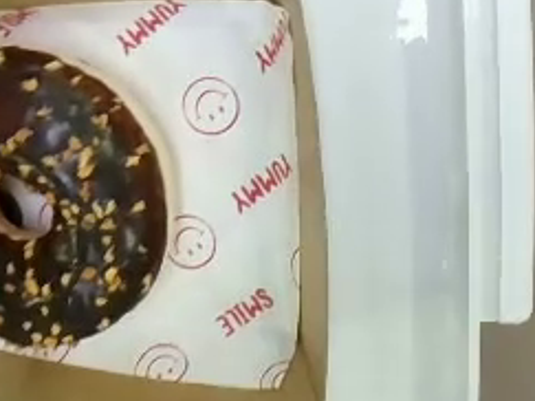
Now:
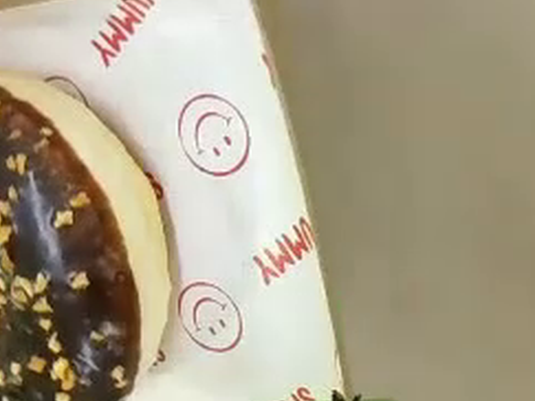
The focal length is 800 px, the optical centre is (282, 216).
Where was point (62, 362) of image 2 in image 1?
moved
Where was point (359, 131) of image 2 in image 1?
out of view
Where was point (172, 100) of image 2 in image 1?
moved
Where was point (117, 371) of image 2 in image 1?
moved
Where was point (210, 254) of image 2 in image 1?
moved
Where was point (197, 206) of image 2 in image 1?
moved
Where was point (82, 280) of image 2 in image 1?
moved
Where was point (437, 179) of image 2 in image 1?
out of view
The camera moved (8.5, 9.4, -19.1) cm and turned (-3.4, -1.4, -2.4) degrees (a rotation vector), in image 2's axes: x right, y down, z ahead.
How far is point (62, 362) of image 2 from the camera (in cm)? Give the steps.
In image 1: it moved, so can't triangulate
Estimated depth ≈ 15.7 cm
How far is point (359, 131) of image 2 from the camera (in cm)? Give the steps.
In image 1: out of view, so can't triangulate
Estimated depth ≈ 45.1 cm
